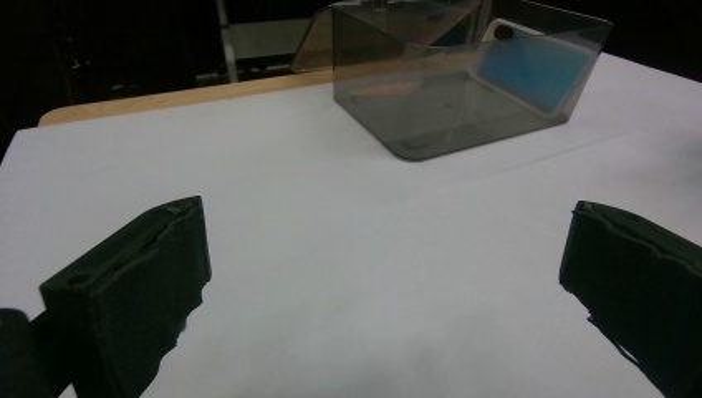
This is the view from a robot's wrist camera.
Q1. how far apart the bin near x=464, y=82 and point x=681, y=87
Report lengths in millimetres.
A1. ~413 millimeters.

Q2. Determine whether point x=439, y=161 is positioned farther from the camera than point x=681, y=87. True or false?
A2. False.

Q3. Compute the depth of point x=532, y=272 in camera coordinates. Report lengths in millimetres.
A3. ~222 millimeters.

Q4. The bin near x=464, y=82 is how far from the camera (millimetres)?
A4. ~282 millimeters.

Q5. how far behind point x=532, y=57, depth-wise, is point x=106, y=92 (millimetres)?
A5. ~1296 millimeters.

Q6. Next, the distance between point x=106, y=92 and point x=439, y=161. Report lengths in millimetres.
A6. ~1791 millimeters.

